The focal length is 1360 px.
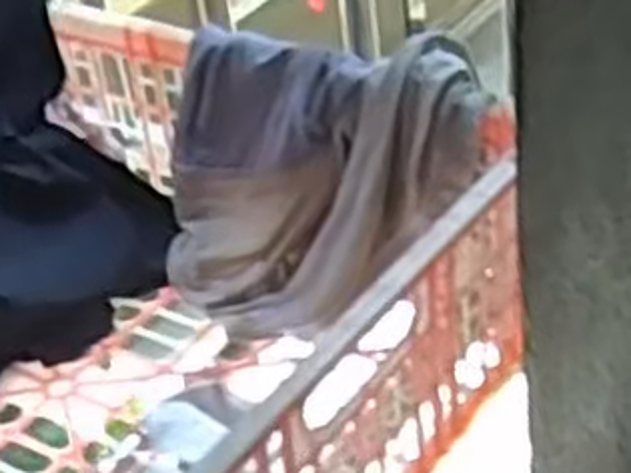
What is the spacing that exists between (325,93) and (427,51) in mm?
64

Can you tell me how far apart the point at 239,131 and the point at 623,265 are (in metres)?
0.36

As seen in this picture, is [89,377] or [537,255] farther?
[89,377]

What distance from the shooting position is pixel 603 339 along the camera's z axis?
0.51 m

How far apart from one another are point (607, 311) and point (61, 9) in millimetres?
483

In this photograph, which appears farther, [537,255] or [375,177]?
[375,177]

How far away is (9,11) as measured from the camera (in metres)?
0.87

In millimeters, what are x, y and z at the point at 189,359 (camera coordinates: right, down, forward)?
(-73, 71, 792)

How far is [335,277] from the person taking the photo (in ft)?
2.53

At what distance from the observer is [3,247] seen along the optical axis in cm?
82.8

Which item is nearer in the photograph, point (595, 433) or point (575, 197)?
point (575, 197)

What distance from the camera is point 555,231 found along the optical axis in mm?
499

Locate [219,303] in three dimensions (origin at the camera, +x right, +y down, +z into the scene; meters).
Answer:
(-0.055, 0.039, 0.791)

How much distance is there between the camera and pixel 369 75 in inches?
29.37

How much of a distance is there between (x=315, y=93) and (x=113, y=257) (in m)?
0.17

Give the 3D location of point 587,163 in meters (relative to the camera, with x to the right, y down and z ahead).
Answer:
(0.095, -0.026, 0.474)

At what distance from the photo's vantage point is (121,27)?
847mm

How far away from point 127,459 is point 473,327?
0.20m

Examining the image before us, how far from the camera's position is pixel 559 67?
1.503 ft

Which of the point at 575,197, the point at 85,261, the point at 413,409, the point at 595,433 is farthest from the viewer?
the point at 85,261

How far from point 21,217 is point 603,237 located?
17.48 inches

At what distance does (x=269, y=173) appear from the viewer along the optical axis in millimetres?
797

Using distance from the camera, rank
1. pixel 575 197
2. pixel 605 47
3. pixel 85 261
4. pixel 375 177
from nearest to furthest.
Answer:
pixel 605 47 < pixel 575 197 < pixel 375 177 < pixel 85 261
